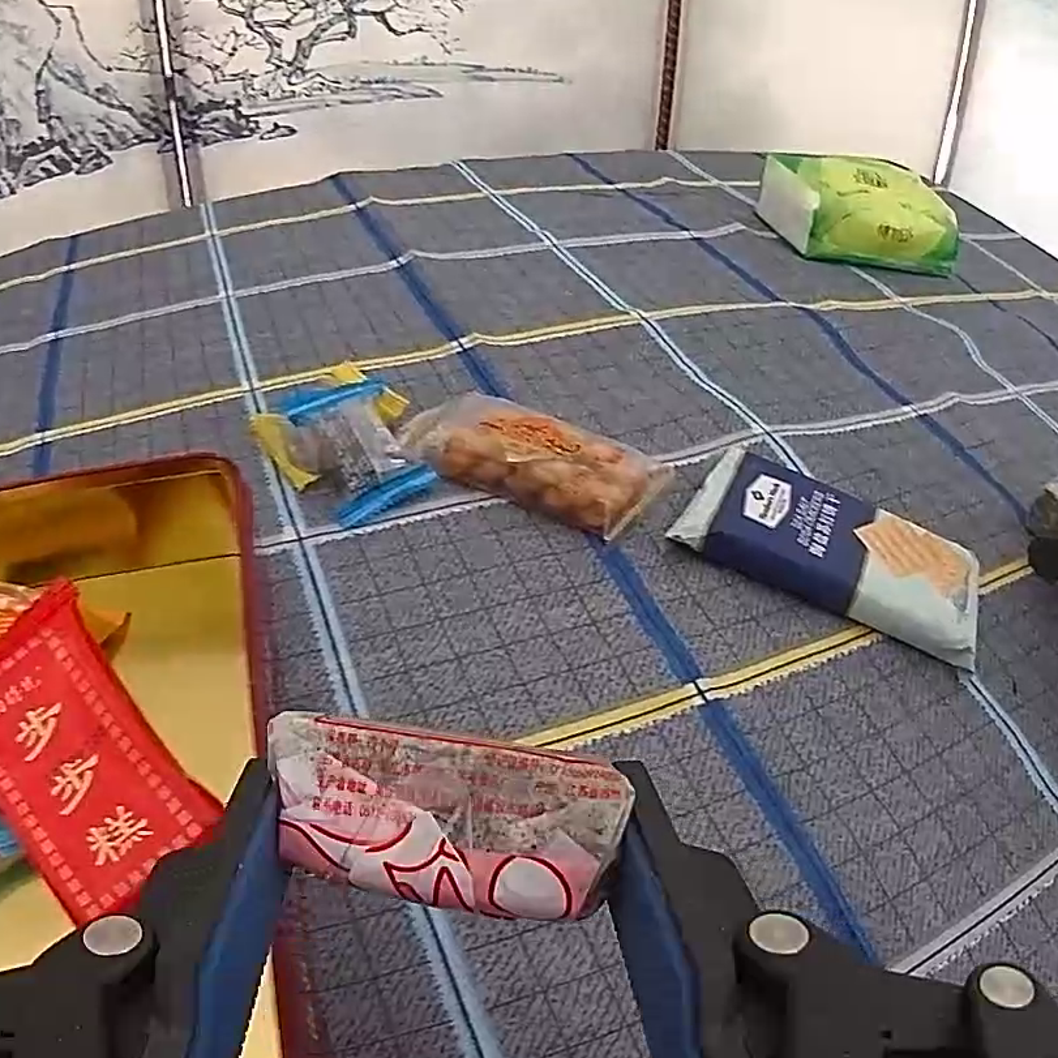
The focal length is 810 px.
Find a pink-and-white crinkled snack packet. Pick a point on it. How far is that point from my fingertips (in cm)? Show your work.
Where the fingertips would meet: at (446, 786), depth ~ 13.1 cm
Pink-and-white crinkled snack packet: at (398, 810), depth ~ 11.4 cm
Ahead = object depth - fingertip depth = 11.4 - 13.1 = -1.7 cm
Right of the fingertips ~ -0.7 cm
Down from the fingertips ~ -0.1 cm
Straight-line distance = sqrt(ahead**2 + right**2 + down**2) = sqrt((-1.7)**2 + (-0.7)**2 + (-0.1)**2) = 1.8 cm
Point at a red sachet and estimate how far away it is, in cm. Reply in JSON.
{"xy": [43, 723], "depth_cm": 20.5}
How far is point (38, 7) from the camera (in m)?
0.481
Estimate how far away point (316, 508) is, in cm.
30.8
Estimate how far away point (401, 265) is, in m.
0.458
